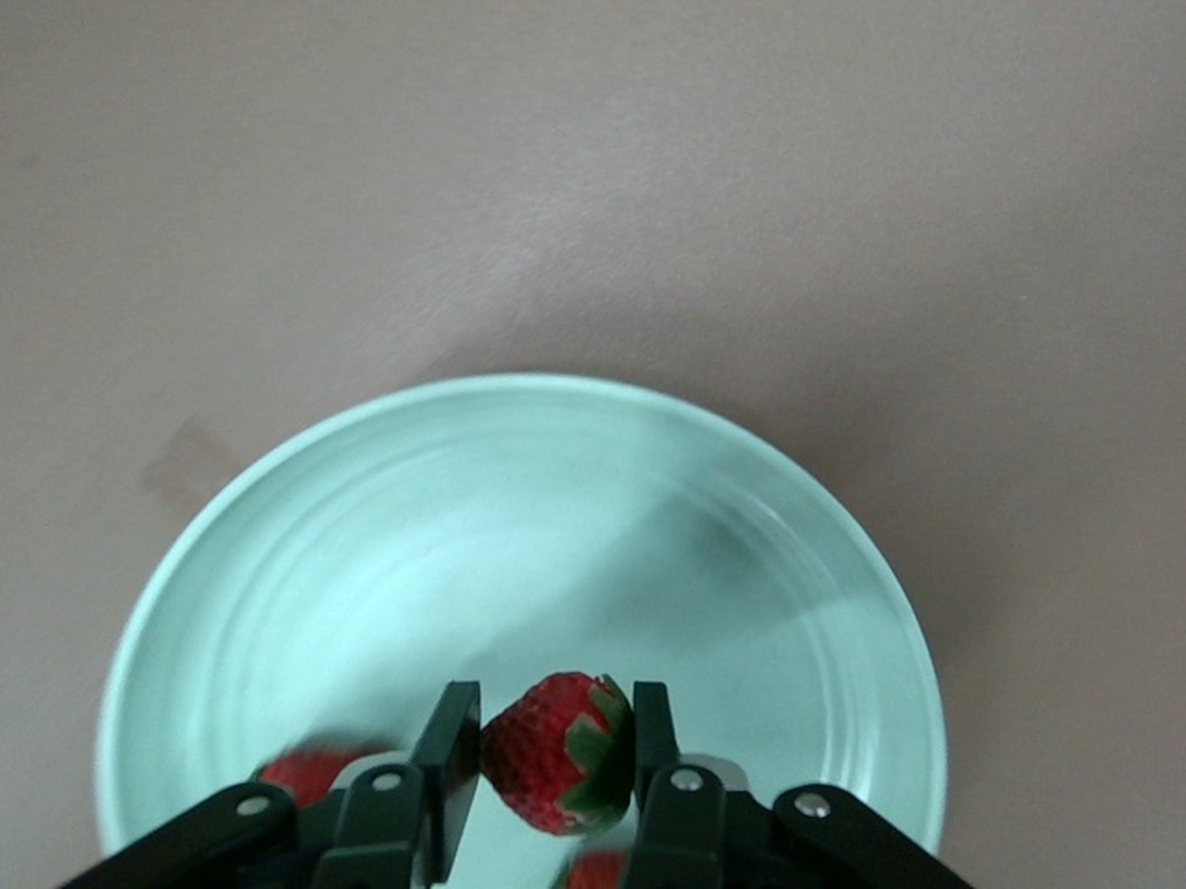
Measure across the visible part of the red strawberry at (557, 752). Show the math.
Physical size ≈ 3.1 cm
Endpoints: (557, 673), (557, 834)
Apparent size = 834 - 673 = 161 px
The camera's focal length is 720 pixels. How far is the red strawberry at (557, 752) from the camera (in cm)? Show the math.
Distance from the camera = focal length · physical size / apparent size = 720 · 3.1 / 161 = 13.9 cm
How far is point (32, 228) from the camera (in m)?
0.173
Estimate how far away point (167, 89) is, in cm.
16.9
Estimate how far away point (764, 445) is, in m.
0.160
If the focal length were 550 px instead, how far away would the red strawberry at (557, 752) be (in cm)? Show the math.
Distance from the camera = focal length · physical size / apparent size = 550 · 3.1 / 161 = 10.6 cm
